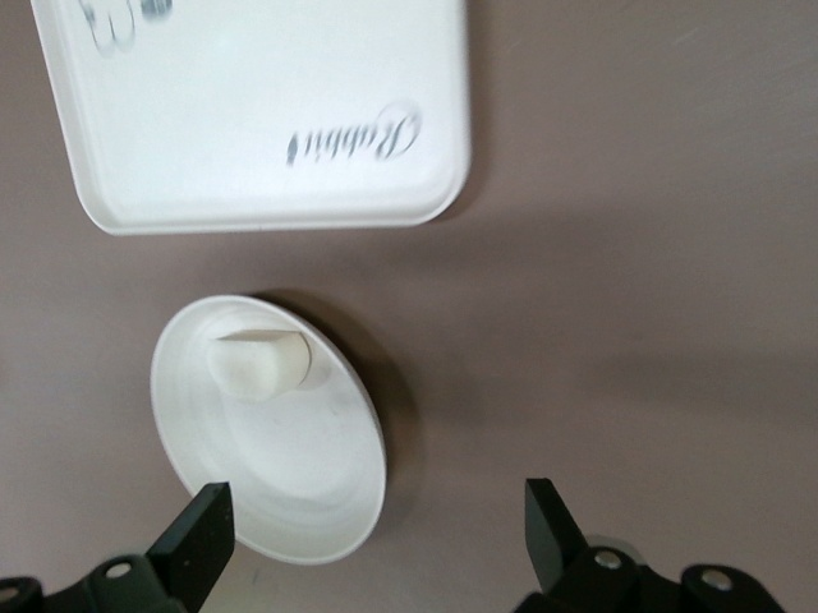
(1) How far do the fingertips need to slide left or right to match up with the bun near column 260, row 363? (Unit: inches) Number only. Positive means right.
Solution: -3.1
(2) gripper cam: up or down to line up with the plate near column 288, row 492?
Solution: down
(3) Do I correct left or right to get aligned with the plate near column 288, row 492?
Solution: left
(4) How far ahead of the fingertips is the plate near column 288, row 492, measured along the gripper's pointing direction? (Unit: inches) Number only.
Solution: 7.8
